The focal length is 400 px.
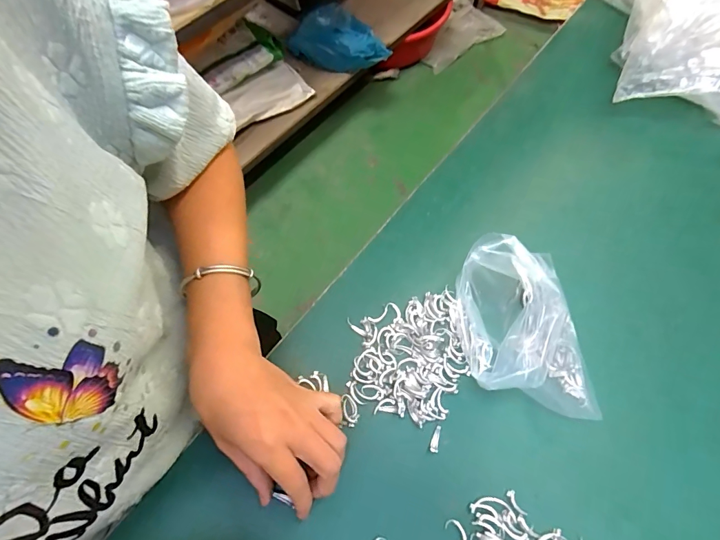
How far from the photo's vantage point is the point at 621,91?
429mm

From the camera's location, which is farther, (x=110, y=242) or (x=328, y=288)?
(x=328, y=288)

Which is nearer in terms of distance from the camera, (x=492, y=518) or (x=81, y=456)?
(x=81, y=456)

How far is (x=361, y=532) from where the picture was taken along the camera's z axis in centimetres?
29.1

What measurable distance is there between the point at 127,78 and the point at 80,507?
0.768ft

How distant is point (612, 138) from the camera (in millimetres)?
435

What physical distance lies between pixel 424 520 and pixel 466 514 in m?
0.031

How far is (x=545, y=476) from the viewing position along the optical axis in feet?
1.012

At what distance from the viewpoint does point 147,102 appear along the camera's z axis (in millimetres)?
223

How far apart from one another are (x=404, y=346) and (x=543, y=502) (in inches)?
6.04

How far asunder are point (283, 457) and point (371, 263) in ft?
0.606

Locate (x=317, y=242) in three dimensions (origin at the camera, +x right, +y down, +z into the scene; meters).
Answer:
(-0.135, -0.086, 1.268)

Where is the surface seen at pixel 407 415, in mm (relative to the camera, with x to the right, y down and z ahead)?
(38, 117, 321)

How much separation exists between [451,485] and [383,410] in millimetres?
74

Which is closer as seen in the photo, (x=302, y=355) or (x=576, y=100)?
(x=302, y=355)

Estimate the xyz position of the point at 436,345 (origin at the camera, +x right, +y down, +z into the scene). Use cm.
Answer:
(6.5, 6.4, 33.9)

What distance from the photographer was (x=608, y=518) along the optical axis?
0.977 feet

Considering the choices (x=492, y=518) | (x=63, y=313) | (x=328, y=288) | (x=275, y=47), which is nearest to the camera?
(x=63, y=313)

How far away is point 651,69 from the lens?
1.368ft

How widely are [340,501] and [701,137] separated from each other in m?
0.526

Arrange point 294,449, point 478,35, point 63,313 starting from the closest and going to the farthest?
point 63,313 → point 294,449 → point 478,35

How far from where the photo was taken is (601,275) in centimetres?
37.7

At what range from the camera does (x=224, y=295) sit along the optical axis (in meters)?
0.312
